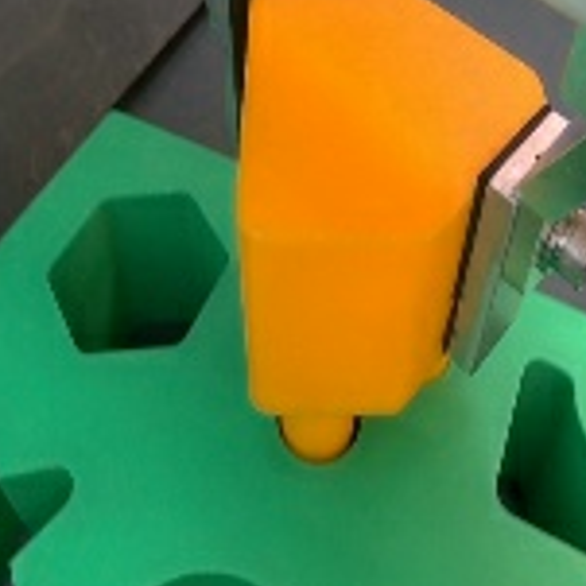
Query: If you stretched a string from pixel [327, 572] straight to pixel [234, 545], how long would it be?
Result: Straight line: 0.022 m.
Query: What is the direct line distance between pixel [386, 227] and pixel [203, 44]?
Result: Best guess: 0.255 m.
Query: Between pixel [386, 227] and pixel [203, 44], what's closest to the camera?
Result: Pixel [386, 227] is nearer the lens.
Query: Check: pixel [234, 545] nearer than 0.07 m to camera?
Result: Nope.
